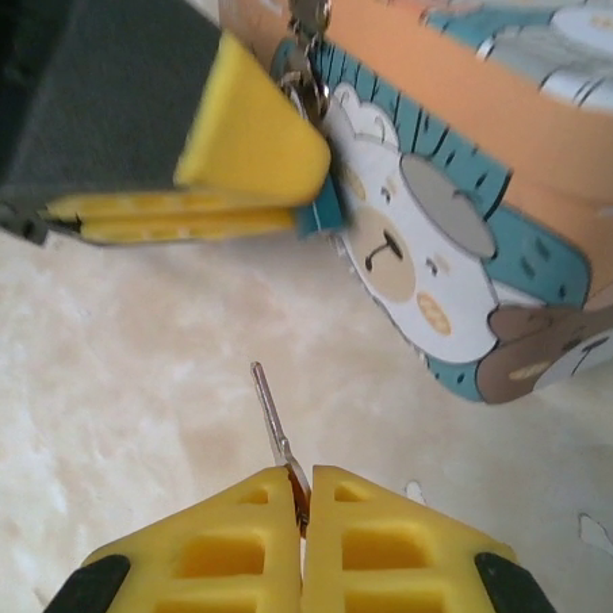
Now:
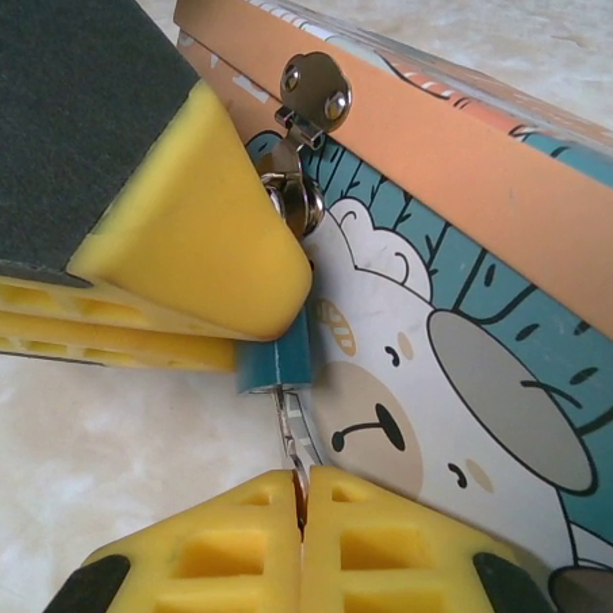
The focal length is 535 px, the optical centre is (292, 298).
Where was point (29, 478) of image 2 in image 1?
[145, 367]
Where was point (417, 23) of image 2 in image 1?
out of view
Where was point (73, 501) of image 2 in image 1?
[182, 379]
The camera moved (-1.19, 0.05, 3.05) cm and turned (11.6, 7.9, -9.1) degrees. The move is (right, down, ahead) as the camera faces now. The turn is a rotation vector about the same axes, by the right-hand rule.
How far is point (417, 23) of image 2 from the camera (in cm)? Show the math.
Match in image 1: out of view, so can't triangulate
Estimated depth ≈ 41.5 cm
